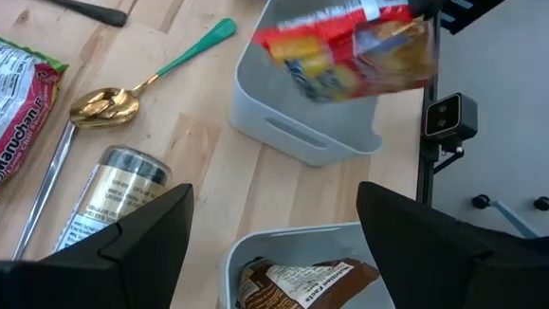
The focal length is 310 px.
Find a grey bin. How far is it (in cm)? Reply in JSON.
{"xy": [326, 125], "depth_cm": 33.8}
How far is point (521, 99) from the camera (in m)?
1.68
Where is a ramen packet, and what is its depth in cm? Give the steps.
Position in the image: (352, 49)
Edges: (275, 62), (432, 31)
Apparent size = √((432 - 275)² + (62 - 31)²) = 160 px
True size ≈ 8.9 cm
Depth = focal length × true size / apparent size = 310 × 8.9 / 160 = 17.2 cm
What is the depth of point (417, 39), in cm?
17.0
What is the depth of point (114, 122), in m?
0.26
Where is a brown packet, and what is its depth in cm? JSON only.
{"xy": [278, 286], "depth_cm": 20.6}
